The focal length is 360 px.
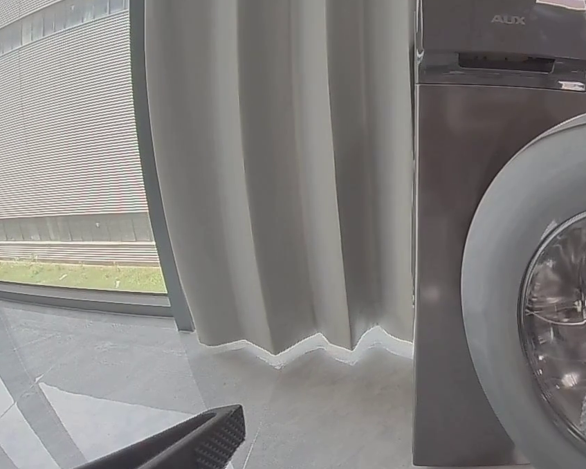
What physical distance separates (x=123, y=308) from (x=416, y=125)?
1.406 meters

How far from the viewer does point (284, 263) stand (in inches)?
38.87

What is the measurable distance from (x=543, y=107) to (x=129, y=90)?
1280 mm

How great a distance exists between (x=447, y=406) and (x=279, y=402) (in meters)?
0.486

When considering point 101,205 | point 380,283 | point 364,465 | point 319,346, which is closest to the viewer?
point 364,465

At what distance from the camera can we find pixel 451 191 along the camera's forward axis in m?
0.426

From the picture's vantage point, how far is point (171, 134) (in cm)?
94.0

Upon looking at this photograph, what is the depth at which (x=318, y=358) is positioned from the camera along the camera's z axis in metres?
1.049

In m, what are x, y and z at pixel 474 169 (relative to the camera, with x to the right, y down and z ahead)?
(0.223, -0.084, 0.406)

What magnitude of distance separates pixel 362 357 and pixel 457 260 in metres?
0.656

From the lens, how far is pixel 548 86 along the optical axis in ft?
1.109

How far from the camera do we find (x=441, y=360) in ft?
1.681

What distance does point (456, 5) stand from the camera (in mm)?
348

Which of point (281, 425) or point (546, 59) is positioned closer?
point (546, 59)

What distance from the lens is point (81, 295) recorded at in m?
1.556

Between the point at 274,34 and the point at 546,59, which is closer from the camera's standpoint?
the point at 546,59

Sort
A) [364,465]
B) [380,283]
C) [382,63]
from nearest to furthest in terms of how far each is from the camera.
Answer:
[364,465]
[382,63]
[380,283]

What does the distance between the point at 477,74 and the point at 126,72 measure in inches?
47.50

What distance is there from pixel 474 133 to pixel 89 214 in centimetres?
156.2

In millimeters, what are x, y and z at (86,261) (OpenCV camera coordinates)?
(-953, 120, 1628)

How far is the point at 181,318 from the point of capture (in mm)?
1253

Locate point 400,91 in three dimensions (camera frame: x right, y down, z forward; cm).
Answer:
(23.3, -33.3, 76.9)
